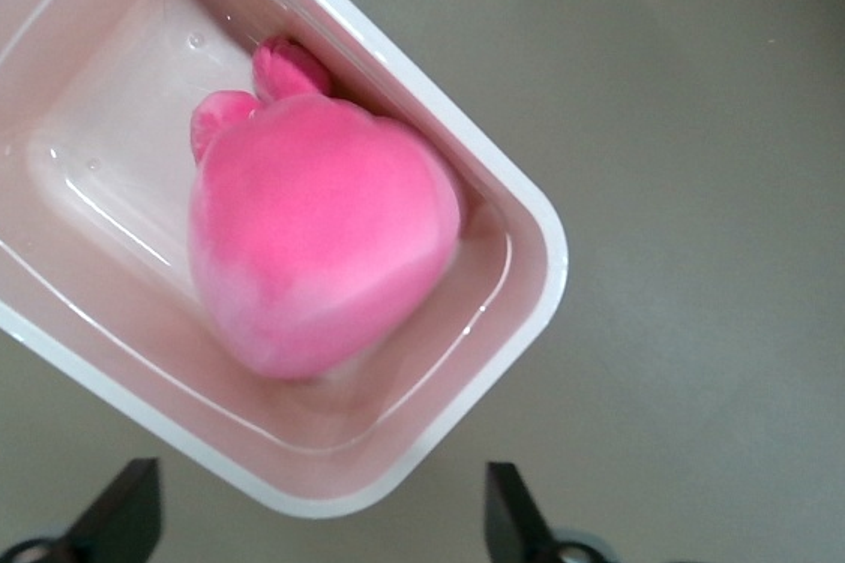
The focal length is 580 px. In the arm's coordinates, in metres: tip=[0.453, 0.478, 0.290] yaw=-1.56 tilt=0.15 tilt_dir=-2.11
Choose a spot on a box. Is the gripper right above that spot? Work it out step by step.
Box: pixel (515, 203)
Going straight down, the gripper lands at: (305, 306)
Offset right in the image ≈ 0.119 m
Offset up in the image ≈ 0.061 m
Image right, in the arm's axes = (cos(yaw), sin(yaw)) = (cos(-1.56), sin(-1.56)) = (0.011, -1.000)
Image up, in the arm's axes = (-sin(yaw), cos(yaw)) = (1.000, 0.011)
Move = offset right * image right + offset up * image up = 0.119 * (0.011, -1.000) + 0.061 * (1.000, 0.011) = (0.062, -0.118) m
Target = tip + move = (0.453, 0.478) + (0.062, -0.118) = (0.515, 0.360) m
Length of the move = sqrt(0.062^2 + (-0.118)^2) = 0.133 m
Lined up (within 0.02 m)? 0.133 >= 0.02, so no
